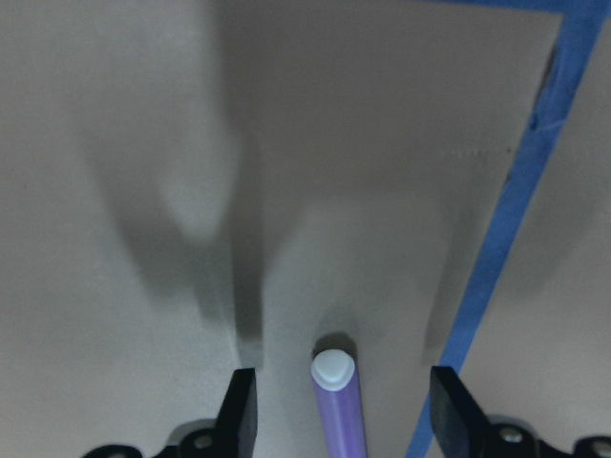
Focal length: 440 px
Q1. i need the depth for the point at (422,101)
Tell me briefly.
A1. I'd estimate 11cm.

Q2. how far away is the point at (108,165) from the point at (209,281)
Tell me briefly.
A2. ~4cm

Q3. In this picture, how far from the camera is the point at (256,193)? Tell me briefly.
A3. Somewhere near 12cm.

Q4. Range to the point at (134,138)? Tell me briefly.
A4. 11cm.

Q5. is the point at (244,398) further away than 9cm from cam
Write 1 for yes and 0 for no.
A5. 1

